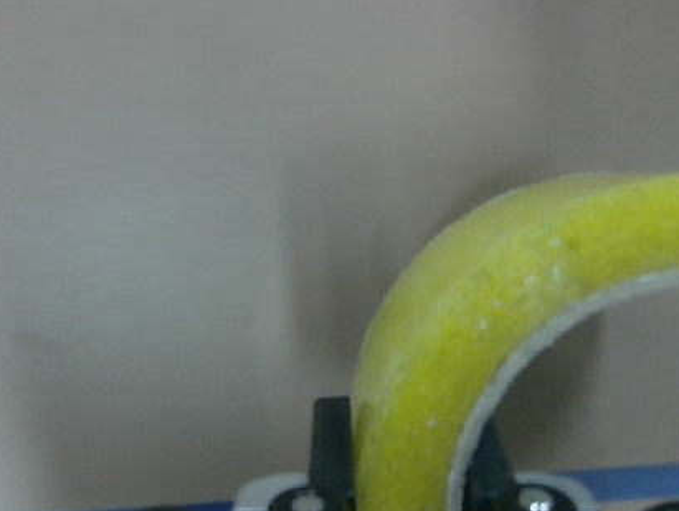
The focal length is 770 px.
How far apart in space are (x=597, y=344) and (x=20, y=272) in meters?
0.14

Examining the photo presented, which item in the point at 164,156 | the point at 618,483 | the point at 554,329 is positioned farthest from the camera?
the point at 618,483

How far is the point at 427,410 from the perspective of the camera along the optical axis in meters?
0.13

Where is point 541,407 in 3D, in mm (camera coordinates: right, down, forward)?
(51, 39, 195)

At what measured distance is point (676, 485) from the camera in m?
0.20

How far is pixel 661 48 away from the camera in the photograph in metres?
0.18

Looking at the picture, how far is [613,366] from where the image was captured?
196 mm

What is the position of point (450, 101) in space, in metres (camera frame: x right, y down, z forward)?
(0.026, -0.036, 0.182)

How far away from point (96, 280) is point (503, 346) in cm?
10.0

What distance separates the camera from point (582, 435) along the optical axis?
0.649 feet

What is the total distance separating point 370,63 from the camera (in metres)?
0.18

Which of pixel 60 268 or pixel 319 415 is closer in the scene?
pixel 319 415

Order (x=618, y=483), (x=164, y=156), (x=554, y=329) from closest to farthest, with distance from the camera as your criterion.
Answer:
(x=554, y=329) < (x=164, y=156) < (x=618, y=483)

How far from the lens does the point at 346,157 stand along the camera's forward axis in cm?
18.2

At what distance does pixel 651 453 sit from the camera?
200mm

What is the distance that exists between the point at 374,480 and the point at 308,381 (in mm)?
60

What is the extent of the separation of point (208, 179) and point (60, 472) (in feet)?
0.26

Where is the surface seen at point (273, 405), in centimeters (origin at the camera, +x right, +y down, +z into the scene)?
(-1.6, 3.7, 19.0)

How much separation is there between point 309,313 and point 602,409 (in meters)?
0.08

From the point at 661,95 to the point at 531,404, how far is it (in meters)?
0.08

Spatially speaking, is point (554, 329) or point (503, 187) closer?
point (554, 329)

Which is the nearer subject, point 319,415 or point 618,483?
point 319,415

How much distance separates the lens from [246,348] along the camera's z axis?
0.19m
